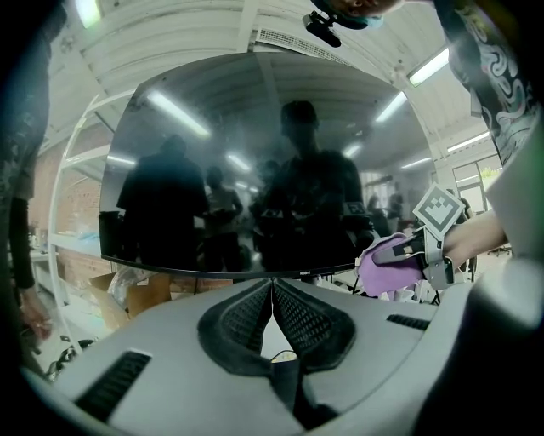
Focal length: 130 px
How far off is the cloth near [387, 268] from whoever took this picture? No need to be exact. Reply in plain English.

The cloth near [387, 268] is at a depth of 0.20 m.

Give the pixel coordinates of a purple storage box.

I can't see the purple storage box here.

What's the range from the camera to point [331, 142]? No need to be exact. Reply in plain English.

In camera coordinates, point [331, 142] has a depth of 0.23 m.

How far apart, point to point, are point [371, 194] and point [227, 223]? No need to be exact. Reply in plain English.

The distance of point [371, 194] from point [227, 223] is about 0.32 m.

